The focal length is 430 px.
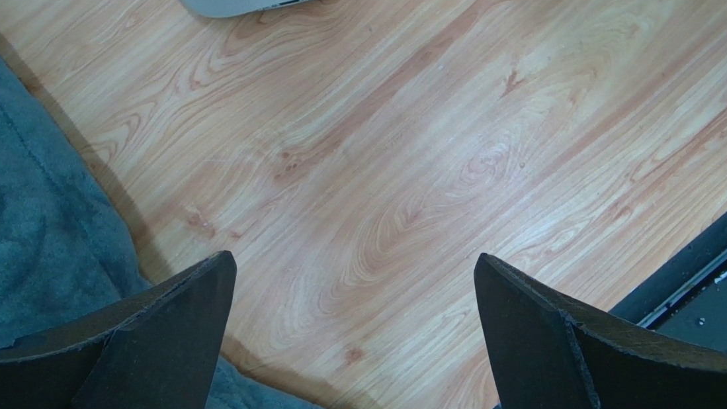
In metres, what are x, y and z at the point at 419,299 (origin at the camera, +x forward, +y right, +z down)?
(0.363, 0.047, 0.080)

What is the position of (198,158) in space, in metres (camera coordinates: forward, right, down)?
(0.352, -0.136, -0.038)

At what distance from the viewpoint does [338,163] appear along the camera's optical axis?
0.355 meters

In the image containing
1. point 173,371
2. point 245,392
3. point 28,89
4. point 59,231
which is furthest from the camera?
point 28,89

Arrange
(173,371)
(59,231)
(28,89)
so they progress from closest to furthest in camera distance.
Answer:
(173,371) < (59,231) < (28,89)

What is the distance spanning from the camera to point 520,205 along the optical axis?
1.187 ft

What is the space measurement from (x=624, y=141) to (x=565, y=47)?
9.3 cm

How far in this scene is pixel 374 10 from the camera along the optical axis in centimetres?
35.1

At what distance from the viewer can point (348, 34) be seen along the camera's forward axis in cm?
35.1

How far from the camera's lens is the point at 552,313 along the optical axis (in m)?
0.094

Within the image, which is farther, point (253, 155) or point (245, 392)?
point (253, 155)

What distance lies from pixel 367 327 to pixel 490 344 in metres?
0.238

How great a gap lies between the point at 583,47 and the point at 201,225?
35.0cm

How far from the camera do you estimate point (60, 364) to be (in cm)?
6.1

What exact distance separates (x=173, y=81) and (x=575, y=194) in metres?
0.346

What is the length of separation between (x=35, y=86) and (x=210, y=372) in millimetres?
345

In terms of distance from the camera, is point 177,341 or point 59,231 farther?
point 59,231

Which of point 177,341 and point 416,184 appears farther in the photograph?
point 416,184

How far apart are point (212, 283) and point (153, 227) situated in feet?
0.862

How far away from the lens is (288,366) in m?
0.362

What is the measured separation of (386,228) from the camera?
35.9 centimetres

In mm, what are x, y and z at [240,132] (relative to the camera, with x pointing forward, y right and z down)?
(352, -101, -59)

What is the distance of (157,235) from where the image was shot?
35.3 cm
